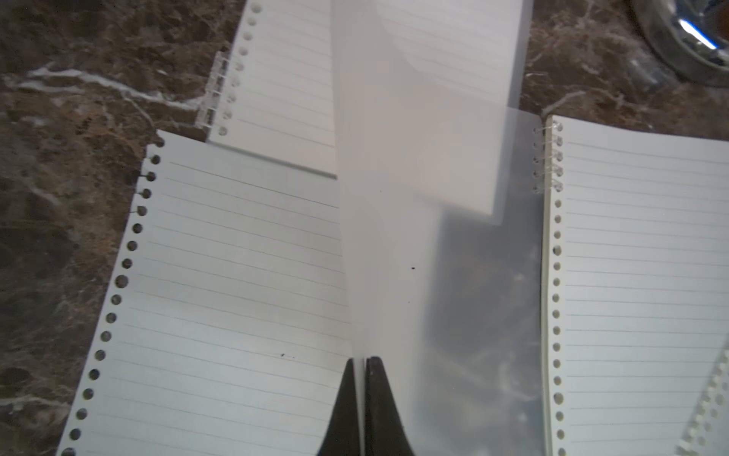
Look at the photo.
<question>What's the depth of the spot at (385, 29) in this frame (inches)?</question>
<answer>6.7 in</answer>
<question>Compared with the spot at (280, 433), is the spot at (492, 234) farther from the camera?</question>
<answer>Yes</answer>
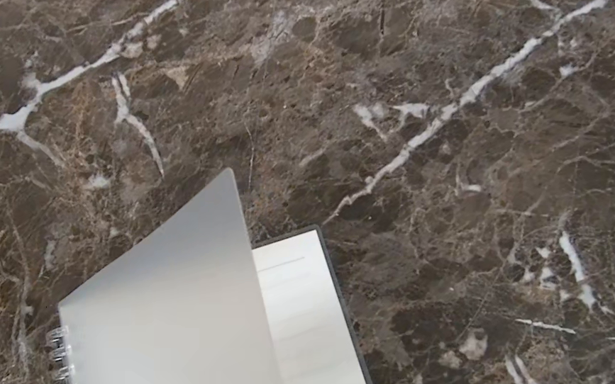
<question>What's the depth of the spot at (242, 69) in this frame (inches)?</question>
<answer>11.8 in</answer>
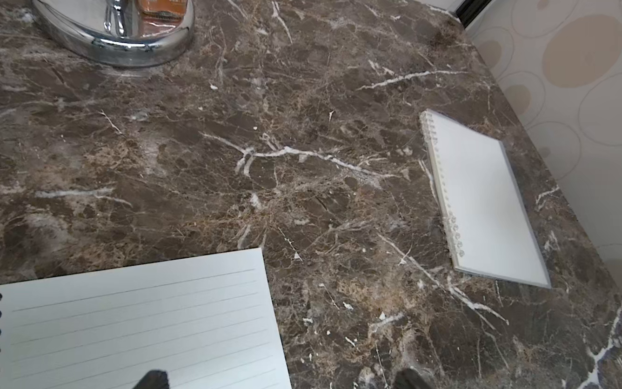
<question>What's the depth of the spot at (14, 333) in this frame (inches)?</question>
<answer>6.3 in</answer>
